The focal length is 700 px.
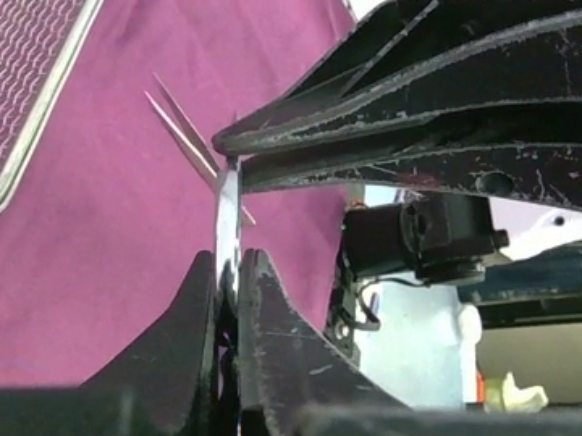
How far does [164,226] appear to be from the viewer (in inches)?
15.68

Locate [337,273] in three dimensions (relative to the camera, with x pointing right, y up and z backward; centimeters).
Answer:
(3.8, -4.8, -61.9)

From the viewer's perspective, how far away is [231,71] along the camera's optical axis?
50.6 cm

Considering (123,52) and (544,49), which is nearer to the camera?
(544,49)

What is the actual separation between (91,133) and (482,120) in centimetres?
21.9

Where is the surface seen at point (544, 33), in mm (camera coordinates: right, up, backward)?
(58, 43, -163)

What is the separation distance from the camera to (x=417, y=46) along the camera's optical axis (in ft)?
0.658

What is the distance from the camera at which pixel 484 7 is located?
0.186 metres

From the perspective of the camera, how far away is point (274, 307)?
0.109m

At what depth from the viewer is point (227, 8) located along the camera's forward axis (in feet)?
1.681

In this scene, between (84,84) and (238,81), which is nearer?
(84,84)

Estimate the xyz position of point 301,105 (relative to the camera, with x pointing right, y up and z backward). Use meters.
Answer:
(0.003, 0.033, -0.201)

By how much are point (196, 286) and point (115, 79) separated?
0.277 metres

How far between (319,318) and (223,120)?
18.5 cm

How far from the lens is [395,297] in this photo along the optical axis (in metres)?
0.779

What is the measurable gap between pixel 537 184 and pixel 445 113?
1.18 inches

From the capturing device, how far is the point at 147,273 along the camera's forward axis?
0.377 metres

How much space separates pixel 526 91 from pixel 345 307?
464 mm

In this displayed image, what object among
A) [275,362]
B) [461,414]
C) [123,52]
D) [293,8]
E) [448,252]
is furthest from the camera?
[293,8]

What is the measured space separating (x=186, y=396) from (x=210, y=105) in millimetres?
406

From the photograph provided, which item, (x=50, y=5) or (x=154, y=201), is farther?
(x=154, y=201)

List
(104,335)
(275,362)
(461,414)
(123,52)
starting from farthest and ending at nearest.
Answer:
(123,52) → (104,335) → (275,362) → (461,414)

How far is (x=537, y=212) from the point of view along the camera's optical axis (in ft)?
1.731
